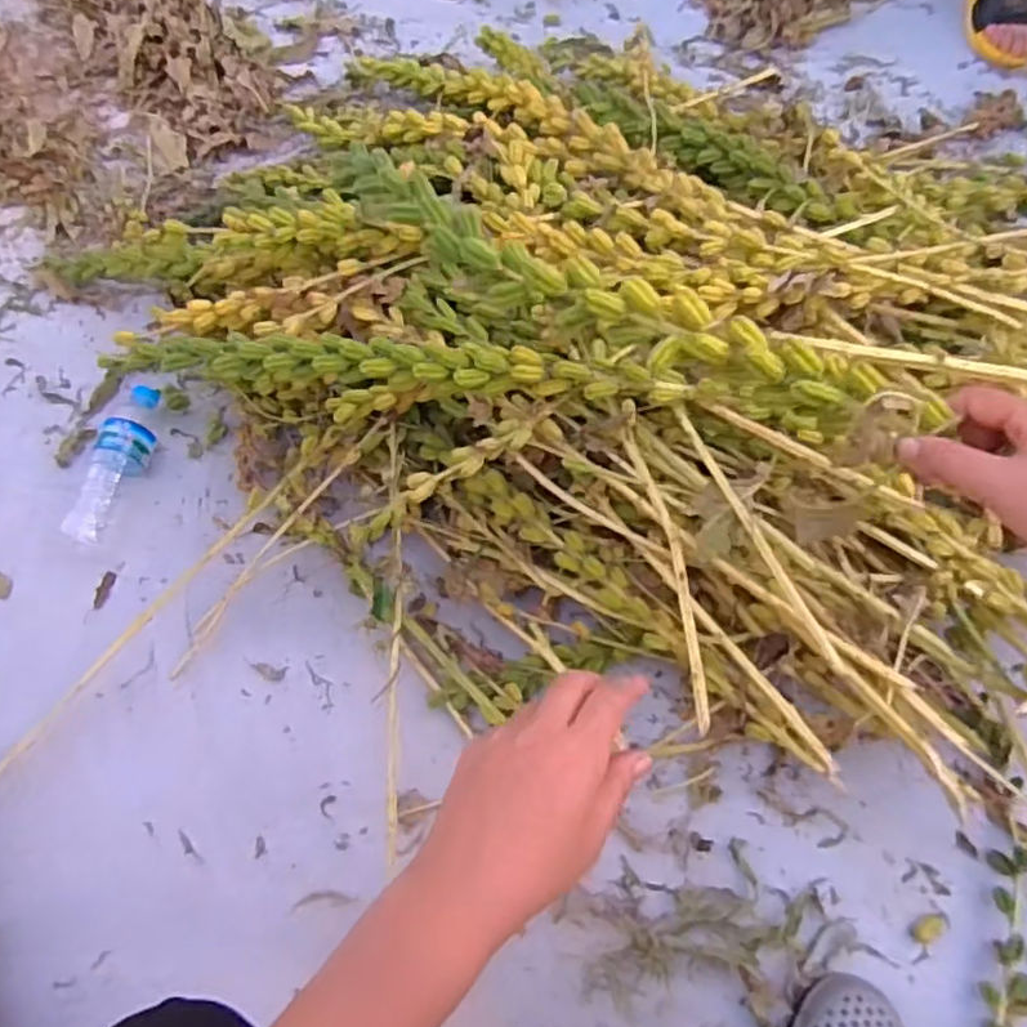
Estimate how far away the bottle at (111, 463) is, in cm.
90.9
